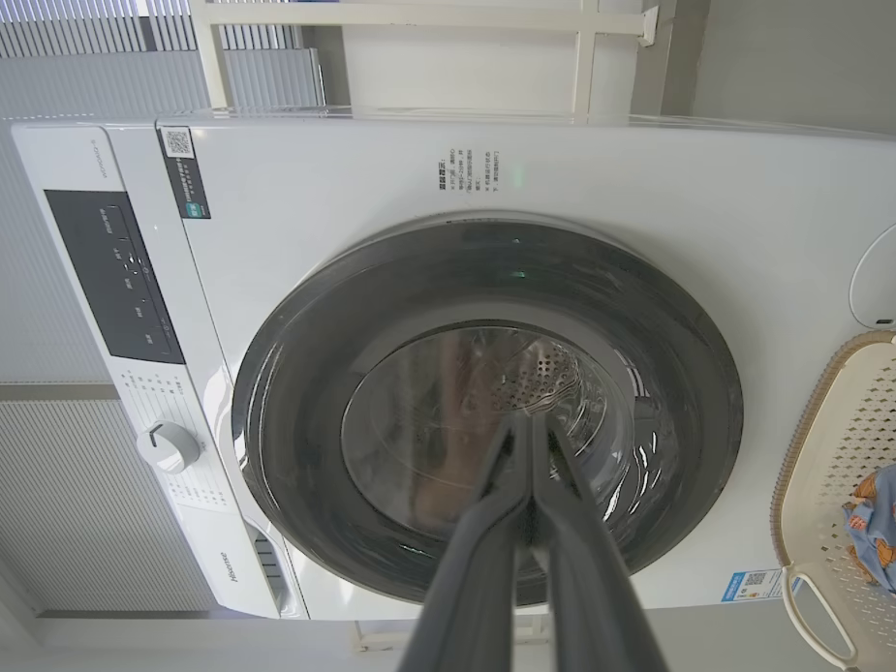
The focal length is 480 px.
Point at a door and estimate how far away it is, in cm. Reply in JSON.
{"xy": [284, 426], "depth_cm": 40.9}
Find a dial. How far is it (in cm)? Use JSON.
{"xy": [168, 448], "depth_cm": 45.4}
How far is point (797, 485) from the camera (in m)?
0.491
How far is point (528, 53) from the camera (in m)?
1.058
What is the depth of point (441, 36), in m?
1.036
